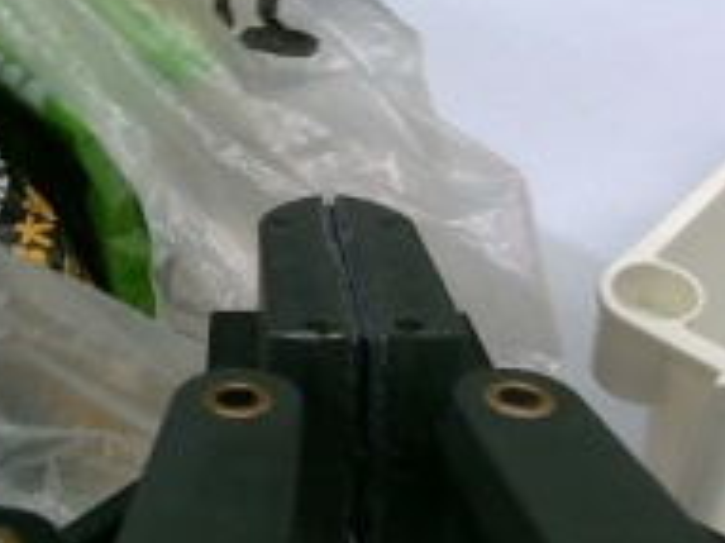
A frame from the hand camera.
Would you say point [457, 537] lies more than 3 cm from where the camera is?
yes
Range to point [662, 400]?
around 16.8 cm
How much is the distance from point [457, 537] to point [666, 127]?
around 29.7 cm
